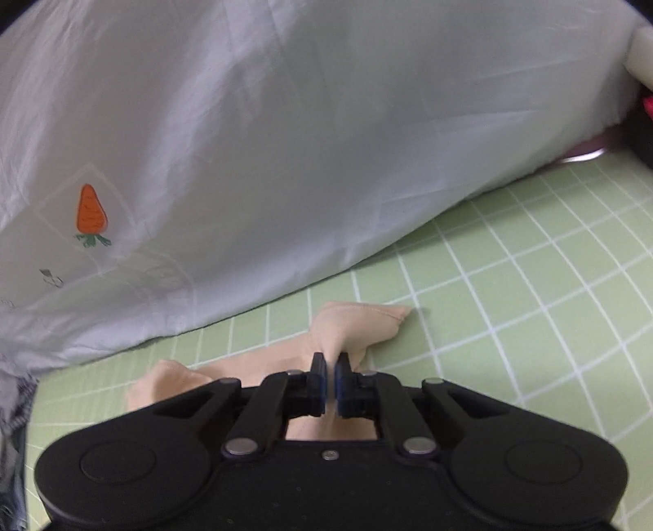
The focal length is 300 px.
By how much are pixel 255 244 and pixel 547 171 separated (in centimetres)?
27.0

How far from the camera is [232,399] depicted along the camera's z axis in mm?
80

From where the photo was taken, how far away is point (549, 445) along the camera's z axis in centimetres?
4.7

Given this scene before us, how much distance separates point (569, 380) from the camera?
0.12 metres

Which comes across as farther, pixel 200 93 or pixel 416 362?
pixel 416 362

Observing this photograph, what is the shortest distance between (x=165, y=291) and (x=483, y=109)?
294 mm

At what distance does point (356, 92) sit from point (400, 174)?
0.06 meters

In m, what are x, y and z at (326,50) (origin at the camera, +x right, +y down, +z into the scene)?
(-0.004, -0.111, 0.115)

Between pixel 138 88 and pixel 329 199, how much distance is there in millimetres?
140

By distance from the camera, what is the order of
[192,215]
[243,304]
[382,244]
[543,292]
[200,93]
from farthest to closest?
[243,304] > [382,244] > [192,215] > [543,292] > [200,93]

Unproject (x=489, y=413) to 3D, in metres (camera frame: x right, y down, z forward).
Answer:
(0.041, 0.035, 0.068)

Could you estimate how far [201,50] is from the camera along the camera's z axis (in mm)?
105

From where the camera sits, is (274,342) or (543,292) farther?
(274,342)

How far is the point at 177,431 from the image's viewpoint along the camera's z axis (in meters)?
0.06

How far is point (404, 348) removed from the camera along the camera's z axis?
0.592 feet

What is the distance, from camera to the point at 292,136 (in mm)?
154

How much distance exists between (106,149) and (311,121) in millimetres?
128

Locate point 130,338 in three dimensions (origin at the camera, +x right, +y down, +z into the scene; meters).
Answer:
(-0.236, 0.064, 0.292)

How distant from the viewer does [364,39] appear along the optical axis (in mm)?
111

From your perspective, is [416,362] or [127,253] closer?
[416,362]

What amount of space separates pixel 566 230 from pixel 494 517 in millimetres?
223

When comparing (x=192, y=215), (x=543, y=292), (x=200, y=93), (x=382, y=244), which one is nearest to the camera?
(x=200, y=93)

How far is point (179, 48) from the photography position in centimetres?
10.1
